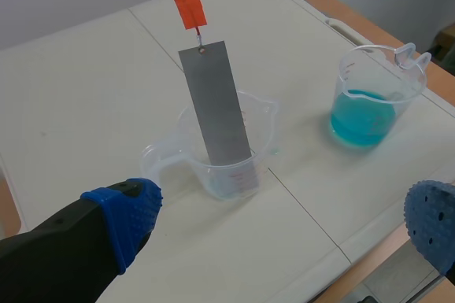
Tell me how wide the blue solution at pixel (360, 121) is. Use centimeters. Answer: 7.1 cm
